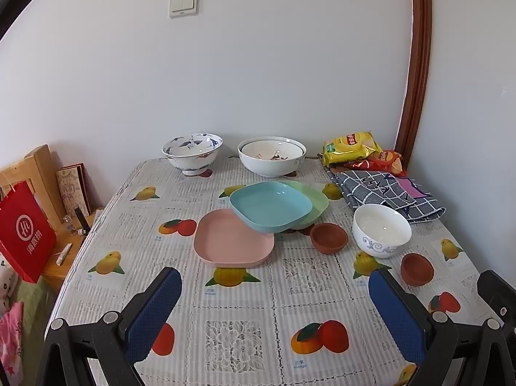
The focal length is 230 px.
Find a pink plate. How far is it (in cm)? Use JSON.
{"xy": [225, 242], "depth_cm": 40.8}
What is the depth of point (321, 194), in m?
0.51
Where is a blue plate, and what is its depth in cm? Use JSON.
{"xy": [270, 206], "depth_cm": 45.7}
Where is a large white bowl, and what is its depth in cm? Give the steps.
Position in the image: (268, 146)
Edge pixels: (239, 159), (305, 154)
Apparent size = √((305 - 239)² + (159 - 154)²) = 66 px
Real size ≈ 18.8 cm
Distance from the camera = focal length · real size / apparent size = 230 · 18.8 / 66 = 65.5 cm
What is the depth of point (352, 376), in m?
0.22
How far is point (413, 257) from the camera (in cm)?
36.0
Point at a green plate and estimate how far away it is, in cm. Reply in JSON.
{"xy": [319, 201], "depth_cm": 51.4}
